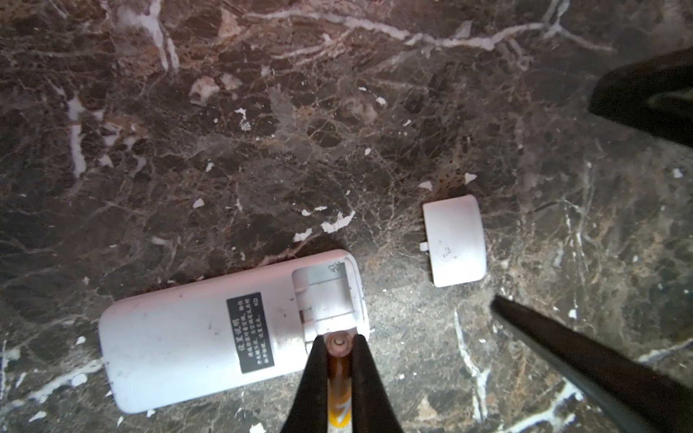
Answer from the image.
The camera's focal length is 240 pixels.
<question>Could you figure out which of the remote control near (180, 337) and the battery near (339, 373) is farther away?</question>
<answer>the remote control</answer>
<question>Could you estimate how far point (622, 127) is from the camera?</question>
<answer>approximately 16.0 cm</answer>
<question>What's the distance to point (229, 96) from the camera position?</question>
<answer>approximately 13.6 cm</answer>
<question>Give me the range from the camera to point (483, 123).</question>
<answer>approximately 15.1 cm</answer>
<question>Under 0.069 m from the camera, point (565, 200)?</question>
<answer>no</answer>
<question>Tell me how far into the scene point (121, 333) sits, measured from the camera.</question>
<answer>approximately 11.9 cm</answer>
